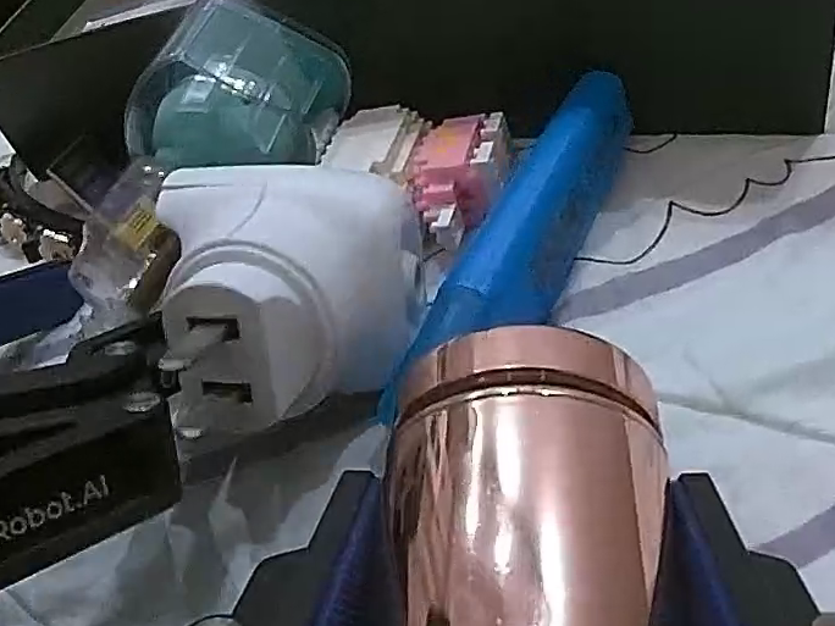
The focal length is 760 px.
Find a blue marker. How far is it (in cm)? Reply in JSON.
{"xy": [510, 270], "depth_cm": 14.8}
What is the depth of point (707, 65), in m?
0.18
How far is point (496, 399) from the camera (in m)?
0.10
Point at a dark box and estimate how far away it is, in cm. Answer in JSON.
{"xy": [714, 33], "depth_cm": 17.0}
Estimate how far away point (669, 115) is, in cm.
19.3
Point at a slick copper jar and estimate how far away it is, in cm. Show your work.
Position in the image: (524, 469)
Opposite edges: (390, 543), (663, 518)
Size in pixels = sqrt((663 - 390)**2 + (543 - 518)**2) = 274 px
Real size ~ 3.7 cm
Depth = focal length * real size / size in pixels = 760 * 3.7 / 274 = 10.3 cm
